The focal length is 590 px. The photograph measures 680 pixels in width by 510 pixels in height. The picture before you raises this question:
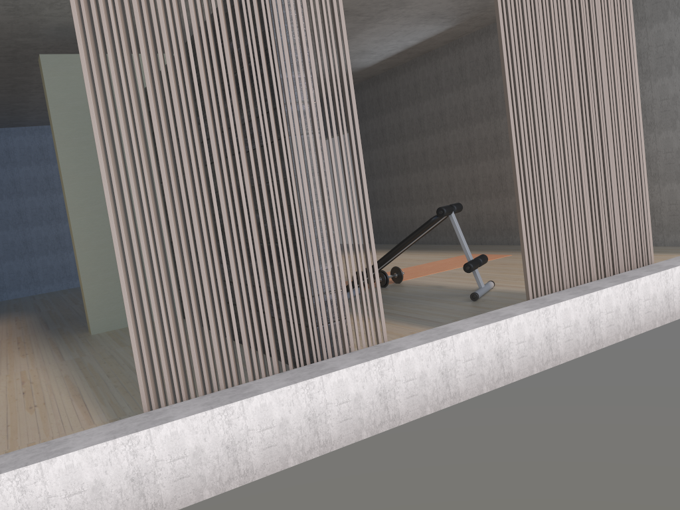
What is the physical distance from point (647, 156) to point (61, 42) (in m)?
5.82

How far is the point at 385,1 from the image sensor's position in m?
5.81

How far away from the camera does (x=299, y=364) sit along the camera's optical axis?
10.9 feet

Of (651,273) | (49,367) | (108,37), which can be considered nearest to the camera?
(108,37)

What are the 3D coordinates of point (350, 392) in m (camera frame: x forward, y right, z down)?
(2.38, 0.04, 0.55)

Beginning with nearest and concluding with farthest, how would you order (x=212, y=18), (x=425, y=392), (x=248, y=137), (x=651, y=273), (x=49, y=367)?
(x=248, y=137)
(x=425, y=392)
(x=651, y=273)
(x=212, y=18)
(x=49, y=367)

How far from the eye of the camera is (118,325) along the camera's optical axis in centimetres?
549

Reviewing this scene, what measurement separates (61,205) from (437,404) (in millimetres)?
9140

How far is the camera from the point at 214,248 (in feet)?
7.54

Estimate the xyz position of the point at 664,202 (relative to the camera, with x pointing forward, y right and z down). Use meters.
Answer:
(5.76, 3.17, -0.51)

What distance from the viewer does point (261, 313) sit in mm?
2401

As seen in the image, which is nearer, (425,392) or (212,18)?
(425,392)

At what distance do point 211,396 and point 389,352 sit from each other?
75 centimetres

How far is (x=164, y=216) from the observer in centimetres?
221

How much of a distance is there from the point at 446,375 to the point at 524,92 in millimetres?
1563

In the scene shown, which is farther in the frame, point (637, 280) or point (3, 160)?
point (3, 160)

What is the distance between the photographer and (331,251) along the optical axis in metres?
2.57

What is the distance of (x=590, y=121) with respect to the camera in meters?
3.39

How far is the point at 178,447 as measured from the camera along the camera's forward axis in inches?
80.3

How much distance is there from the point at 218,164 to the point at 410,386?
1220 mm

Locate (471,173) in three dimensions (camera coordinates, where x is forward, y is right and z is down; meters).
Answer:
(8.01, 1.79, -1.11)

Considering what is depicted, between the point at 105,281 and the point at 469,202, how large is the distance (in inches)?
193

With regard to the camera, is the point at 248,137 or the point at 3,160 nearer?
the point at 248,137
